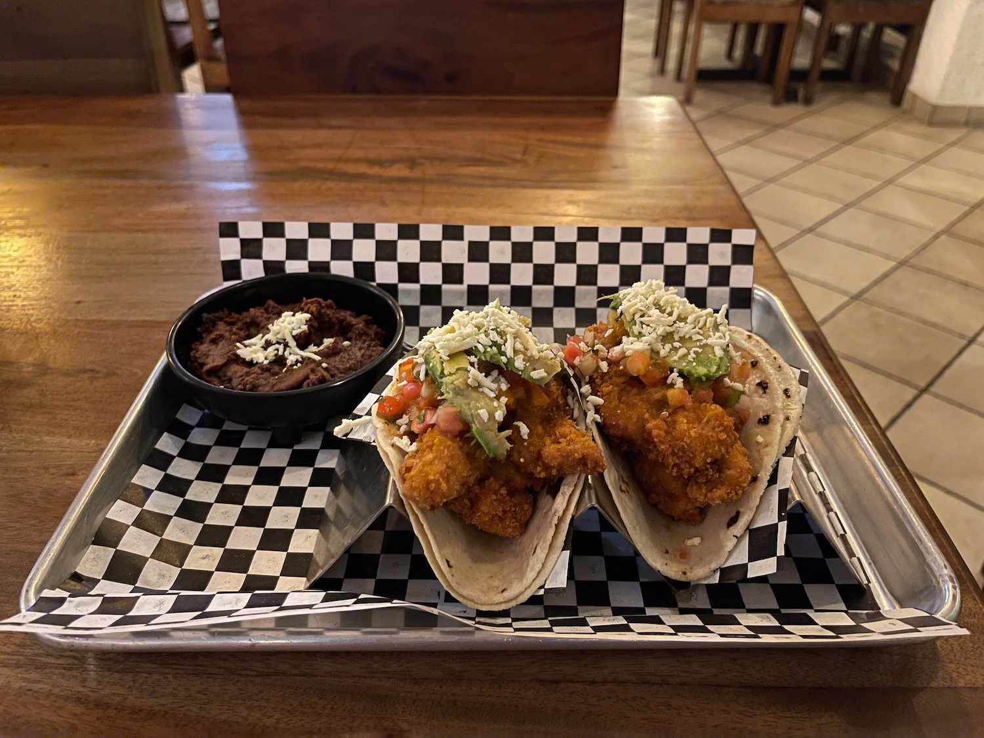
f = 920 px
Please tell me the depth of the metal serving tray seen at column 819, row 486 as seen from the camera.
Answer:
From the lens, the metal serving tray seen at column 819, row 486 is about 35.0 centimeters away.
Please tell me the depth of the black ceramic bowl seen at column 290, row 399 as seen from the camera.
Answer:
From the lens, the black ceramic bowl seen at column 290, row 399 is about 37.6 centimeters away.
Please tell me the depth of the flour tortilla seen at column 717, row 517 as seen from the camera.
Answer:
From the lens, the flour tortilla seen at column 717, row 517 is about 34.1 centimeters away.
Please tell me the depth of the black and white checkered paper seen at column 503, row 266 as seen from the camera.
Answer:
From the lens, the black and white checkered paper seen at column 503, row 266 is about 44.7 centimeters away.
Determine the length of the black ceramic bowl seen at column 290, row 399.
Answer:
The span of the black ceramic bowl seen at column 290, row 399 along its longest direction is 10.0 centimeters.
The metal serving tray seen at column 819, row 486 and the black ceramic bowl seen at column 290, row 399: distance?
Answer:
Straight-line distance, the metal serving tray seen at column 819, row 486 to the black ceramic bowl seen at column 290, row 399: 21.0 centimeters.
